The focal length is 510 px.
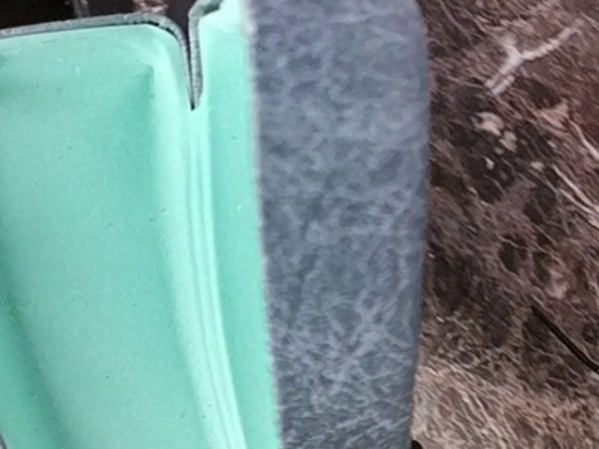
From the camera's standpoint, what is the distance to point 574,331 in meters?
0.215

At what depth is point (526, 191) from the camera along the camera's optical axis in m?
0.239

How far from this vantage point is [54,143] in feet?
0.333

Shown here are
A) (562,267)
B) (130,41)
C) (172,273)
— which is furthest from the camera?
(562,267)

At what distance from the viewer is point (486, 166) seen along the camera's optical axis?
250 mm

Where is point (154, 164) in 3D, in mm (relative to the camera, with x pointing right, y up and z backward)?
(-32, 13, -108)

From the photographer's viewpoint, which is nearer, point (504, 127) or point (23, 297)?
point (23, 297)

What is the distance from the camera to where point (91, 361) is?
12.1cm

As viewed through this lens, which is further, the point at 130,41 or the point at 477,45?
the point at 477,45

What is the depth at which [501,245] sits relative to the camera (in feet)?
0.786

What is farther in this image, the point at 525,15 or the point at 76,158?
the point at 525,15

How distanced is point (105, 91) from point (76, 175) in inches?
0.76

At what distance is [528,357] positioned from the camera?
0.223 m

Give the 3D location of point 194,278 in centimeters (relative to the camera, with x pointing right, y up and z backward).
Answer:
(-2.4, -1.2, -11.5)

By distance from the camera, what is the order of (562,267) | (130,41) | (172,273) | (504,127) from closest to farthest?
(130,41), (172,273), (562,267), (504,127)

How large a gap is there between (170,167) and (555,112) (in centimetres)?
21.2

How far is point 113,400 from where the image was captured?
0.125m

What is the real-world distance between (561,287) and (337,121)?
22.3cm

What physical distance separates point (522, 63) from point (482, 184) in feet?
0.239

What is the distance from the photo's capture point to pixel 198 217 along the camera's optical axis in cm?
10.8

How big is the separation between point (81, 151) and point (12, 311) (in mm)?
44

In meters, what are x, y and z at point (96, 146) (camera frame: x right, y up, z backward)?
(-0.044, 0.016, -0.104)

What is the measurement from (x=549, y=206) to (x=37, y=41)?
0.748ft
